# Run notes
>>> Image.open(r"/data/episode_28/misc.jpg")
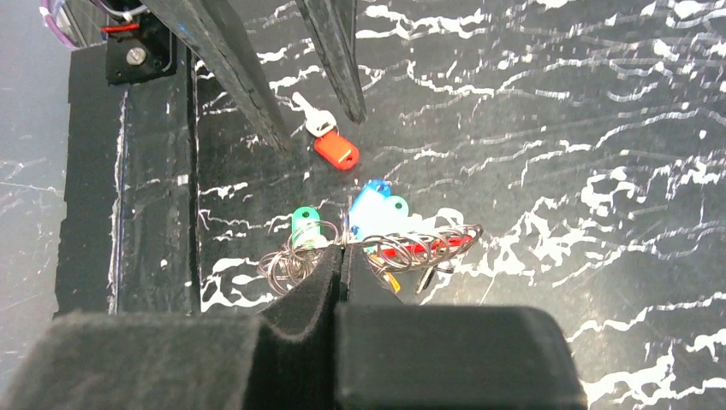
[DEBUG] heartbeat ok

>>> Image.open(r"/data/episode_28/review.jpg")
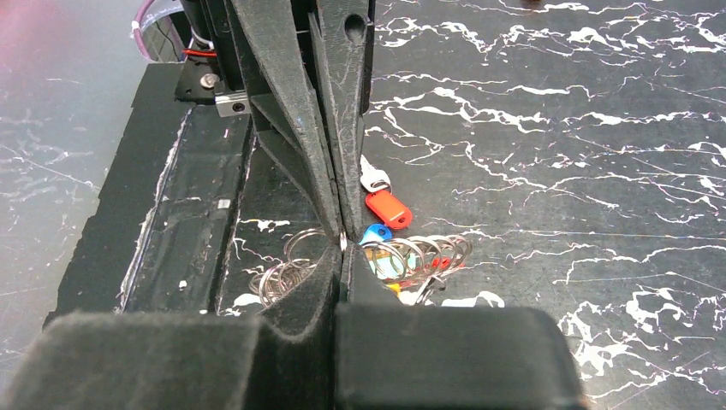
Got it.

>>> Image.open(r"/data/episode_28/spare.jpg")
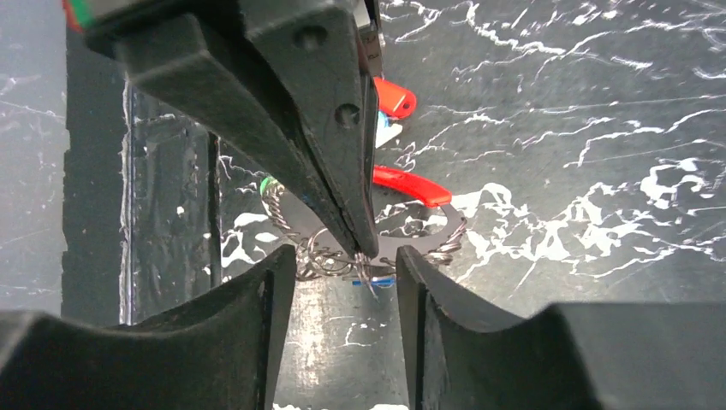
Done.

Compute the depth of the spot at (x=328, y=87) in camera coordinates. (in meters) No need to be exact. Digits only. 0.10
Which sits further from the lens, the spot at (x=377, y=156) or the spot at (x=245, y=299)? spot at (x=377, y=156)
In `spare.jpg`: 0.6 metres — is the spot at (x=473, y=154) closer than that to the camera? Yep
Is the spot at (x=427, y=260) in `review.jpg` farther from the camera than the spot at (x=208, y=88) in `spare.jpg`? Yep
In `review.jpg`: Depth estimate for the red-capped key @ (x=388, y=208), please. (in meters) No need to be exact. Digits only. 0.31
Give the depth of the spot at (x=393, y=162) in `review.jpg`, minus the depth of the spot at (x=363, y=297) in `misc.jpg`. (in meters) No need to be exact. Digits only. 0.25
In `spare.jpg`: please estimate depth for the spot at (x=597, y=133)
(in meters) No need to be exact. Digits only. 0.27
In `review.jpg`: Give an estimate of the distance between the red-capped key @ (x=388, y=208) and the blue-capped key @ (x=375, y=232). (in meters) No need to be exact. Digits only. 0.02
